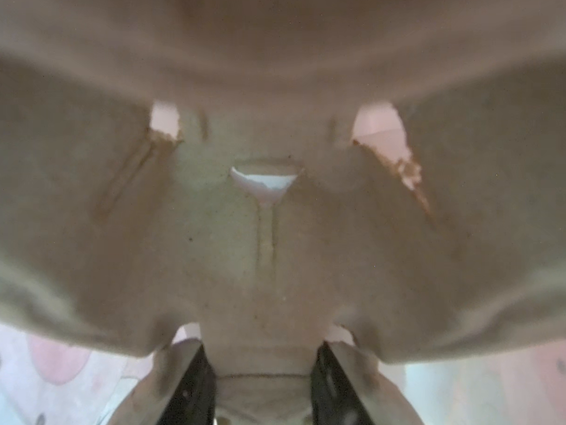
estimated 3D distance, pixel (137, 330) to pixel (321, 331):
5 centimetres
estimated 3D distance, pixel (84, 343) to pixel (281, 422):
6 centimetres
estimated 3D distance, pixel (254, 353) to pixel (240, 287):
2 centimetres
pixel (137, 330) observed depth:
9 centimetres
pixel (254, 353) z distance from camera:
9 centimetres
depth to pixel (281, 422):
10 centimetres
